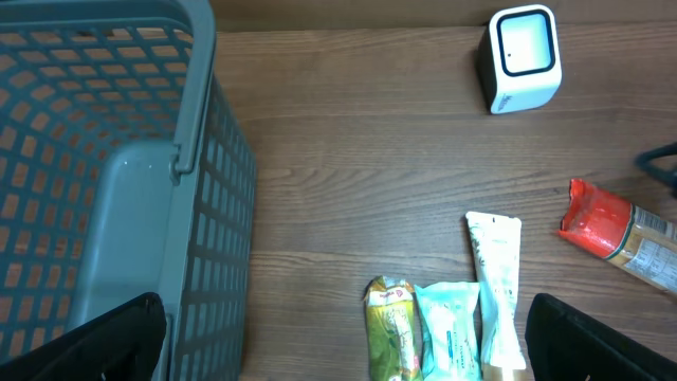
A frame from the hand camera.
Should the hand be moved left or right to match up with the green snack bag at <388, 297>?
right
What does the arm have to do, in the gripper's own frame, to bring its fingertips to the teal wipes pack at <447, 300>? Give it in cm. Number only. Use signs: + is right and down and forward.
(13.5, 23.8, 25.4)
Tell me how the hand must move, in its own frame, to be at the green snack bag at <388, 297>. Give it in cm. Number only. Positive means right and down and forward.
(5.9, 22.9, 24.9)
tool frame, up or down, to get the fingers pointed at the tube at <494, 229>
down
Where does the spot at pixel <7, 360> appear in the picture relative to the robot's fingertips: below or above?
below
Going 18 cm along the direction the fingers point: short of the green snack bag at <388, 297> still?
yes
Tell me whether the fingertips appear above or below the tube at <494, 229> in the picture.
below
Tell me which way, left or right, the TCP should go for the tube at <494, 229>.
right
